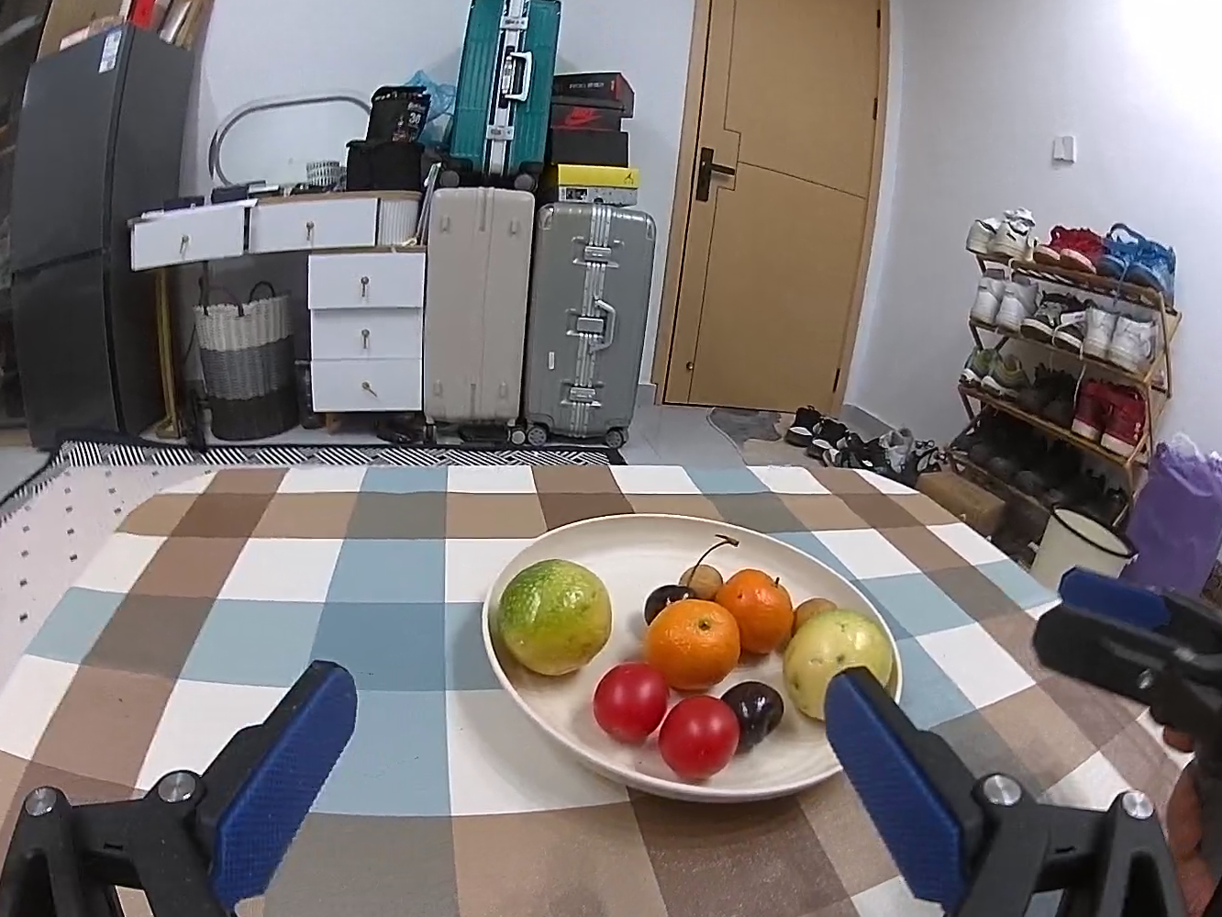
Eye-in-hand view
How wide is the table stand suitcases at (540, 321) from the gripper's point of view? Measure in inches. 13.8 inches
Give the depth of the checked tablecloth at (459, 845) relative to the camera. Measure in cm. 16.4 centimeters
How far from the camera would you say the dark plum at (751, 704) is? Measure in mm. 205 millimeters
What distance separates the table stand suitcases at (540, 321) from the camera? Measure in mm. 1582 millimeters
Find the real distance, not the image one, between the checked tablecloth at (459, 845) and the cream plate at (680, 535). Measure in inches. 8.7 inches
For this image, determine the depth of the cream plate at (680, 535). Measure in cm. 33.6 centimeters
